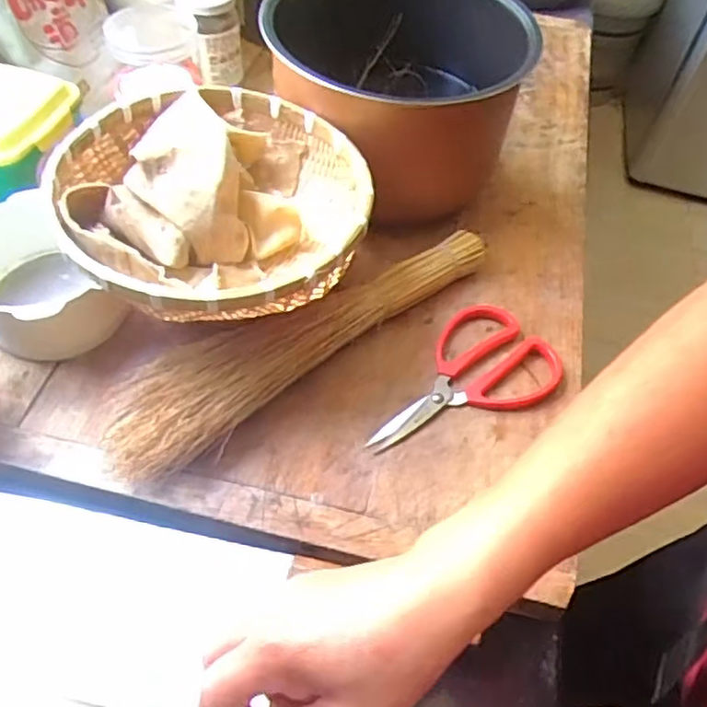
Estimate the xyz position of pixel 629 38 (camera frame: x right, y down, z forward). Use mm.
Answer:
(851, -973, 2046)

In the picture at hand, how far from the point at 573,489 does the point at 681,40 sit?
2345 millimetres

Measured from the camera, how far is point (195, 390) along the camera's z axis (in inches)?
17.88

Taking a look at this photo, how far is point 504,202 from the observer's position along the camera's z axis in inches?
25.68

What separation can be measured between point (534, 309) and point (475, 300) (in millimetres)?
51

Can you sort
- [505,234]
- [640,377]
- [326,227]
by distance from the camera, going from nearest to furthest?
[640,377] < [326,227] < [505,234]

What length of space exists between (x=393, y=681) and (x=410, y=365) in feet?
0.949

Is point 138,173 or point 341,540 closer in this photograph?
point 341,540

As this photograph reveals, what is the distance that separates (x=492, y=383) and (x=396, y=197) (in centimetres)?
18.3

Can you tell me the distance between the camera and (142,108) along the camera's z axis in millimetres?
510

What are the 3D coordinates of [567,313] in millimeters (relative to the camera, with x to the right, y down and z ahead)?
(185, -35, 572)

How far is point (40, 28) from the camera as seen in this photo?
2.000ft

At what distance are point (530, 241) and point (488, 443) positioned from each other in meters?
0.229

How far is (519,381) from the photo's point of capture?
0.527m

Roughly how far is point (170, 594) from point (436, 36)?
55.9cm

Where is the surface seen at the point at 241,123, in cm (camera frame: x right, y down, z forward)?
(-9.2, -18.9, 54.5)

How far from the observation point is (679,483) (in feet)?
0.978

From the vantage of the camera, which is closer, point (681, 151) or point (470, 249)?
point (470, 249)

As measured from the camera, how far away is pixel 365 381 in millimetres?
518

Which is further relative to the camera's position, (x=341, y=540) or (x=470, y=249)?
(x=470, y=249)

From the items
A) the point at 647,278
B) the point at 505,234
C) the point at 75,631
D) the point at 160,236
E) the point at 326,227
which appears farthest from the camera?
the point at 647,278

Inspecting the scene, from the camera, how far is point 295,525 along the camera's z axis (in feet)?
1.451

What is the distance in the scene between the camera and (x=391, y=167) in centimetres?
54.4
